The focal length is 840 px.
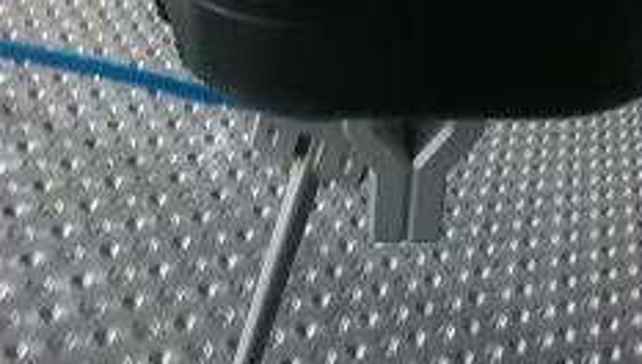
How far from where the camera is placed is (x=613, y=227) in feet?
1.443

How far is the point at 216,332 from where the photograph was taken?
30.0 cm

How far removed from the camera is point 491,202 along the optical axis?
0.428 meters

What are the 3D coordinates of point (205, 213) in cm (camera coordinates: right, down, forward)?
(-4.9, 1.3, 35.6)

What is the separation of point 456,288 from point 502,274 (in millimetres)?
31

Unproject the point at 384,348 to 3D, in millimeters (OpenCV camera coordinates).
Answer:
(24, 63, 316)

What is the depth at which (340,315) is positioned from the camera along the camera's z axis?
1.064 ft

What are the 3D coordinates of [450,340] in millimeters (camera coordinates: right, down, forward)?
(51, 63, 332)

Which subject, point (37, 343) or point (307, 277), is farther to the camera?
point (307, 277)

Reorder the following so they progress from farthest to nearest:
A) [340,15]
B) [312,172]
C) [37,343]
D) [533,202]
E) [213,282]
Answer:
[533,202] → [213,282] → [37,343] → [312,172] → [340,15]

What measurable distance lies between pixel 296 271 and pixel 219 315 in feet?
0.143

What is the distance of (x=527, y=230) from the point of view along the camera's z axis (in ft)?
1.359

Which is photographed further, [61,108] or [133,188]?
[61,108]

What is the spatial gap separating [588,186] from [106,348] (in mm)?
298

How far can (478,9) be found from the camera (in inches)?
3.25

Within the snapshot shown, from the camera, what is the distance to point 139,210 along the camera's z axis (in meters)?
0.344

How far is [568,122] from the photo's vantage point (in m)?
0.538

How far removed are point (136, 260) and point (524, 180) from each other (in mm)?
230

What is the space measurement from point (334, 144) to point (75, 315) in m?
0.138

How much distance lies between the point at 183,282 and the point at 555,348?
0.504ft

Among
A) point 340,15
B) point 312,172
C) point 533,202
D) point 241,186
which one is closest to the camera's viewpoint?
point 340,15

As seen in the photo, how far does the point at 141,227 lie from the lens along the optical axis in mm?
337

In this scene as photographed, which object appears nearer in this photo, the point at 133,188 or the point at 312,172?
the point at 312,172
